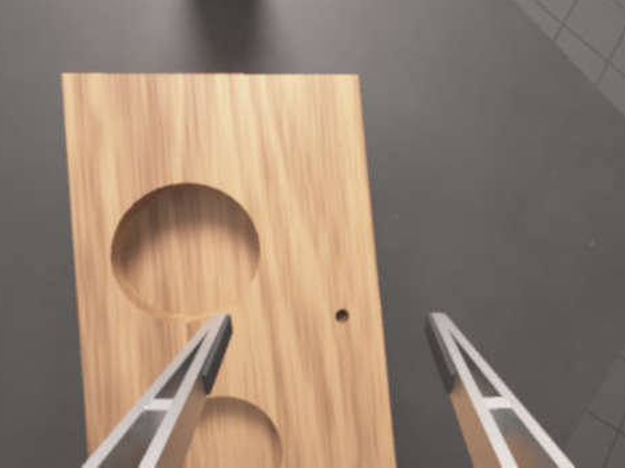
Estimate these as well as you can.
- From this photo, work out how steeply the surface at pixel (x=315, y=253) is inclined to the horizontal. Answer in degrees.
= 0
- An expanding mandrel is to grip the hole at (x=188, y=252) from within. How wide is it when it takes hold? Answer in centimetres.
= 5.1
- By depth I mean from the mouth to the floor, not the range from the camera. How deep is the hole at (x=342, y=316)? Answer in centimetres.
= 1.0
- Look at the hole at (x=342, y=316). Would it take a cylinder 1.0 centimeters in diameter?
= no
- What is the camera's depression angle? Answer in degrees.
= 82
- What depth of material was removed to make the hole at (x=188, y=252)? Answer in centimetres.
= 1.4
